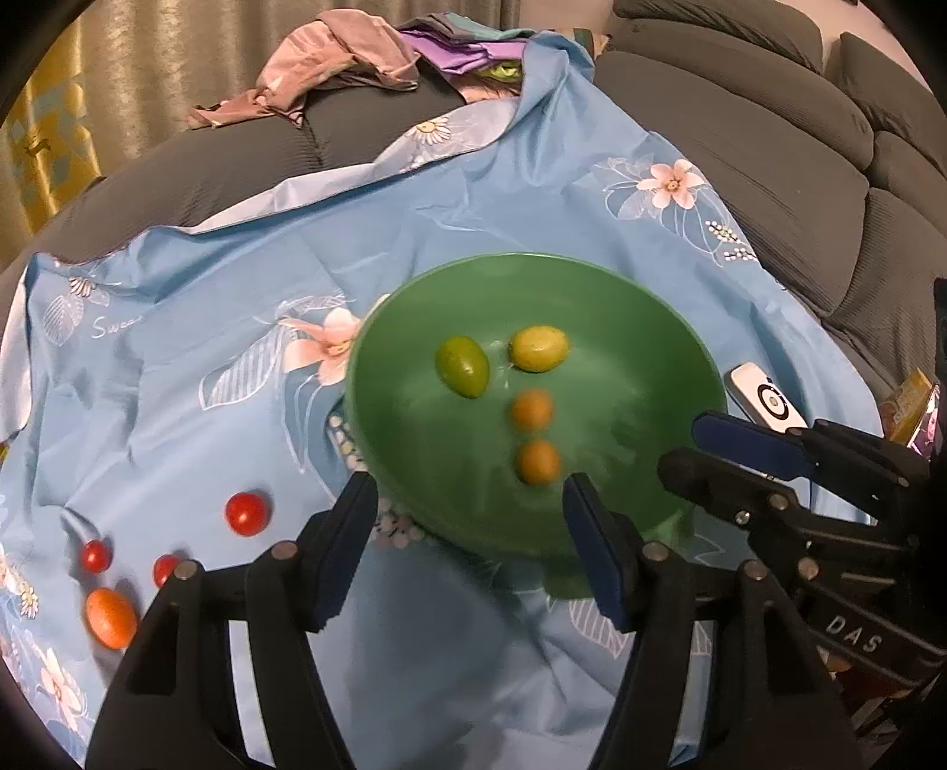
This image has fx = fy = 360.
A gripper closing on the green fruit at (462,366) needs an opening of about 35 mm.
A gripper closing on the yellow fruit at (539,348) needs an opening of about 46 mm.
The blue floral cloth at (237,297) sits 335 mm from the camera.
A string stretched from the green fruit at (462,366) to the green bowl at (379,379) would measure 63 mm.
The estimated depth of the green bowl at (379,379) from the camera is 204 mm.
